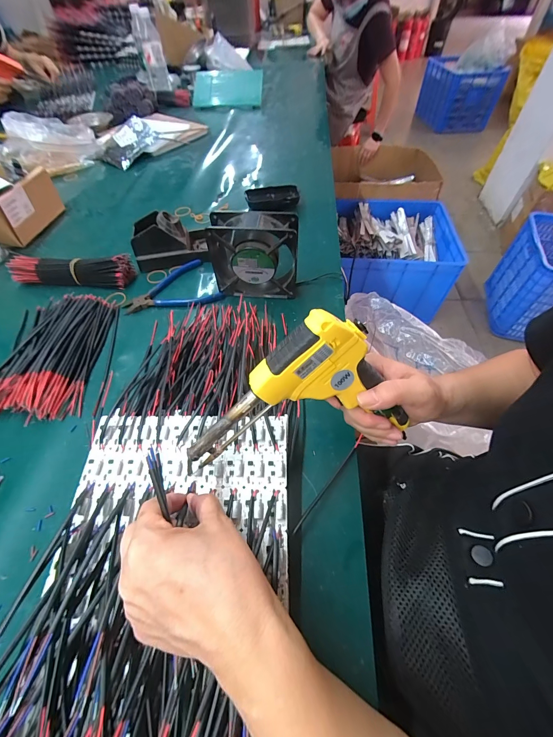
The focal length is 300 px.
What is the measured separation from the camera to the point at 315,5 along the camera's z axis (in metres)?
1.457

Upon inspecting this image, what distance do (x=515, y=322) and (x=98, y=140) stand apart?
5.762 ft

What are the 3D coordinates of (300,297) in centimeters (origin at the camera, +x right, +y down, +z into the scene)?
(3.6, -11.2, 46.6)

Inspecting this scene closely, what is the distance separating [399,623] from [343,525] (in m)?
0.084

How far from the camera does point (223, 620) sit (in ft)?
0.544

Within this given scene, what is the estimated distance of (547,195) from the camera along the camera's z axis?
157.8 cm

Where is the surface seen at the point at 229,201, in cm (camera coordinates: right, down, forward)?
(-10.4, -36.7, 64.2)

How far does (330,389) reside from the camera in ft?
0.787

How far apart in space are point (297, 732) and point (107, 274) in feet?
1.789

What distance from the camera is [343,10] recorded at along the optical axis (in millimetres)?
1187

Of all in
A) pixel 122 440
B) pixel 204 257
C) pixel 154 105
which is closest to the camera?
pixel 122 440

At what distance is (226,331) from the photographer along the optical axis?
1.372ft

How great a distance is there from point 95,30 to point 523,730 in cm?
273.4

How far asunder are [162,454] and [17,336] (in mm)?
330

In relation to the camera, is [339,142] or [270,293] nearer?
[270,293]

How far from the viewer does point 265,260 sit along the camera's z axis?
1.320 ft

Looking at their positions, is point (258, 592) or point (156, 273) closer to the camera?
point (258, 592)

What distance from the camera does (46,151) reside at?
2.459 feet

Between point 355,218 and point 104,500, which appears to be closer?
point 104,500

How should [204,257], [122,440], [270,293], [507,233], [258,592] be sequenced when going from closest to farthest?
[258,592], [122,440], [270,293], [204,257], [507,233]

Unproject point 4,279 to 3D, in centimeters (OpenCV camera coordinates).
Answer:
(-49.0, -16.1, 52.2)

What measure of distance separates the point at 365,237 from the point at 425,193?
21.48 inches

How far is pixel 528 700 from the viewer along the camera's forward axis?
0.614 ft
